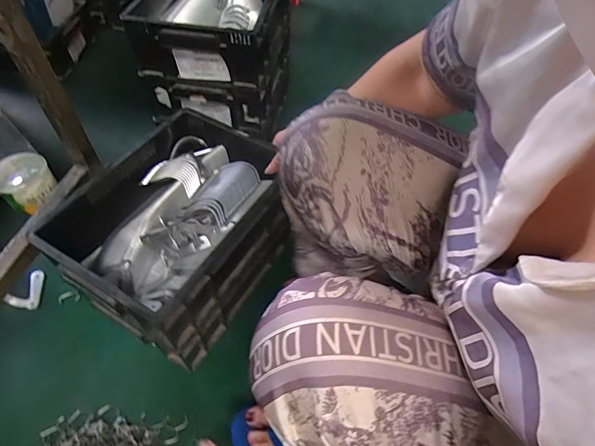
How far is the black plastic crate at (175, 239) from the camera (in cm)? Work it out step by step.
Edge pixels: (236, 130), (104, 314)
Actual span ≈ 36.5 cm
Span in pixels = √((236 − 104)² + (314 − 130)²) = 226 px
Focal length ≈ 390 px
Distance from the camera = focal length × actual span ÷ span in pixels = 390 × 36.5 ÷ 226 = 63.0 cm
